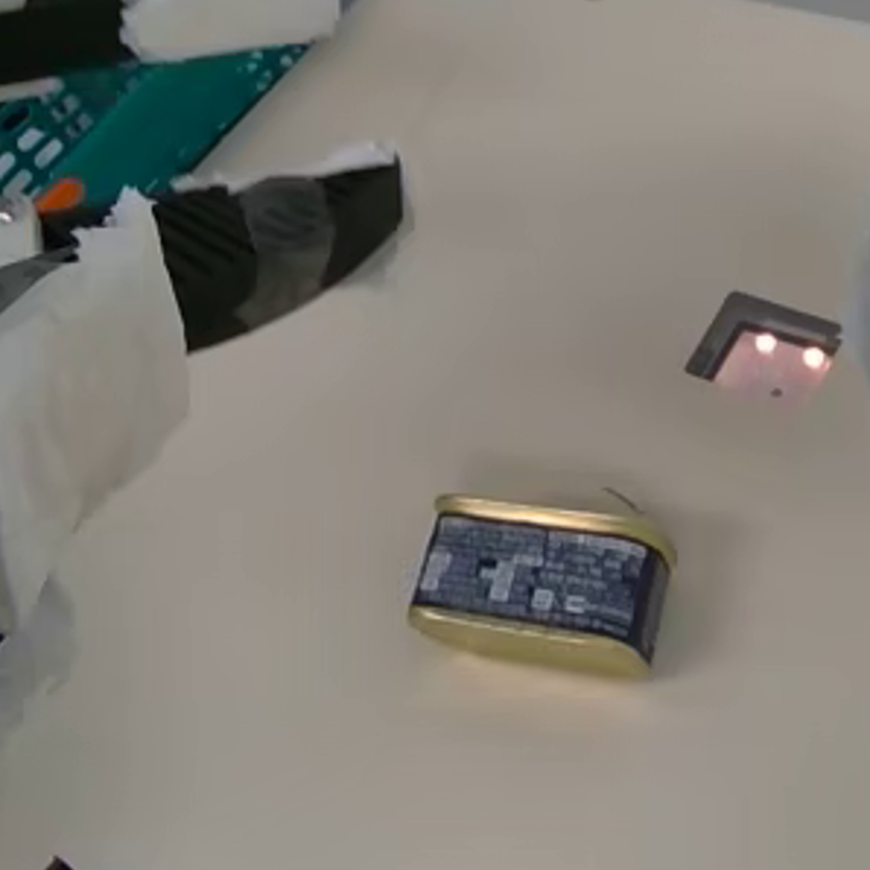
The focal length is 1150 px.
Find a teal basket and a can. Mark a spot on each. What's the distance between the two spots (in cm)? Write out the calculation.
Teal basket: pixel (138, 124), depth ≈ 68.3 cm
Can: pixel (547, 585), depth ≈ 44.0 cm
Gap across the image ≈ 32.8 cm
Depth gap = 68.3 − 44.0 = 24.3 cm
Straight-line distance = √(gap across the image² + depth gap²) = √(32.8² + 24.3²) = 40.8 cm
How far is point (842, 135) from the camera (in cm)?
60.8
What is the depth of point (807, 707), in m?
0.437
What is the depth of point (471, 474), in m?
0.535
